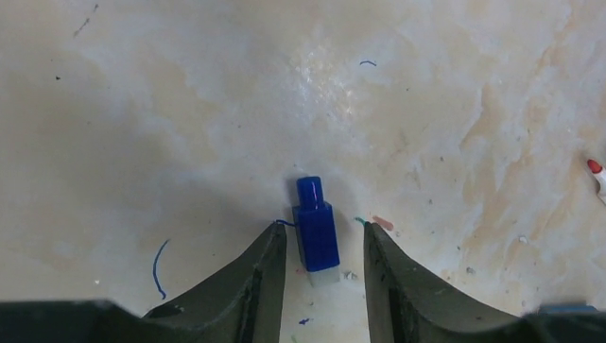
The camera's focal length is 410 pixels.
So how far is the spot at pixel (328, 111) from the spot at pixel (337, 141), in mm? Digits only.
12
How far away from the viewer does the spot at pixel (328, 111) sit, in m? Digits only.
0.152
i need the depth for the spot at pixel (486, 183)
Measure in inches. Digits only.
6.7
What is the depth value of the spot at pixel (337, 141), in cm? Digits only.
15.4
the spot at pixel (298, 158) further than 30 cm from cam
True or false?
false
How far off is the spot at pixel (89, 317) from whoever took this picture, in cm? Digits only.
3.5
